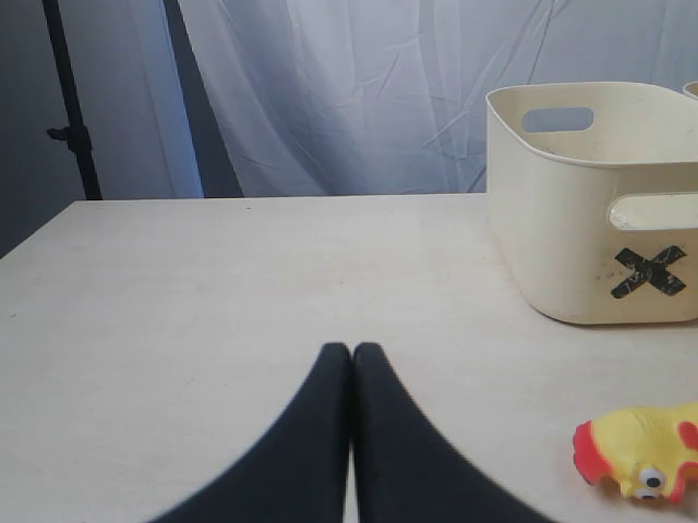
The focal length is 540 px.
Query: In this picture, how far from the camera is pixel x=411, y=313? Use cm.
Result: 46.2
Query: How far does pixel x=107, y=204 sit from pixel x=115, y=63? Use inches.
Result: 16.3
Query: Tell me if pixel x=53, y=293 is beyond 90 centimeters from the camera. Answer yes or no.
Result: No.
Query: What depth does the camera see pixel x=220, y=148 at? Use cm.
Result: 106.8
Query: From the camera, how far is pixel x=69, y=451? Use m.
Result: 0.351
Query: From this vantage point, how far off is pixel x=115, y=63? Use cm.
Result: 100.4
